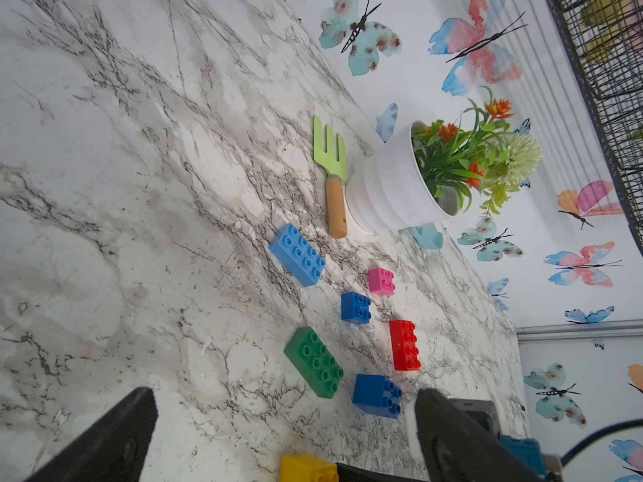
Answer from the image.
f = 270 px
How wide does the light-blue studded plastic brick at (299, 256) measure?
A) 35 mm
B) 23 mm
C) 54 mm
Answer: A) 35 mm
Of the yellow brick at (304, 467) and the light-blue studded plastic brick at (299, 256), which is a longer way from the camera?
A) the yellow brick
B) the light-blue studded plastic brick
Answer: B) the light-blue studded plastic brick
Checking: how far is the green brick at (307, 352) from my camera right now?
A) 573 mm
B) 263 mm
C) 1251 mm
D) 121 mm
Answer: B) 263 mm
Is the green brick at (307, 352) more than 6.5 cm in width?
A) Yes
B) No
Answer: B) No
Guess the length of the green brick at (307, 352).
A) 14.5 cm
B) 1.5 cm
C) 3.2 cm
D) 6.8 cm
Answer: D) 6.8 cm
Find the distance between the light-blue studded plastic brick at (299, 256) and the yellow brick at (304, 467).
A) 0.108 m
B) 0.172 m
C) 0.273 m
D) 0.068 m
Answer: B) 0.172 m
